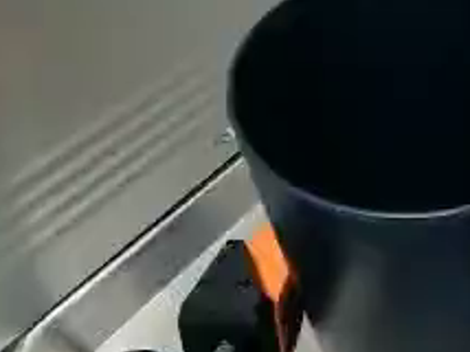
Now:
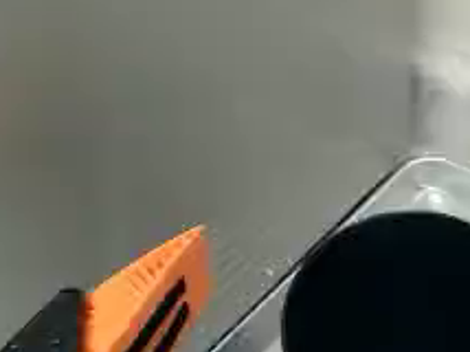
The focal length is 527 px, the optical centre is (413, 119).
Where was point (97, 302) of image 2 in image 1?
moved
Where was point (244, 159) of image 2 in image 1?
out of view
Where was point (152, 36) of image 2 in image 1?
out of view
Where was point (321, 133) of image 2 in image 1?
out of view
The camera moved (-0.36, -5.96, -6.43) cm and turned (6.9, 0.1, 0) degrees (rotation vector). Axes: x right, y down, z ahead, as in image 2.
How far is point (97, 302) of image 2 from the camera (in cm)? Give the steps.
In image 1: it moved, so can't triangulate
Estimated depth ≈ 12.7 cm
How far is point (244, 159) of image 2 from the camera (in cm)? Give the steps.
In image 1: out of view, so can't triangulate
Estimated depth ≈ 29.2 cm
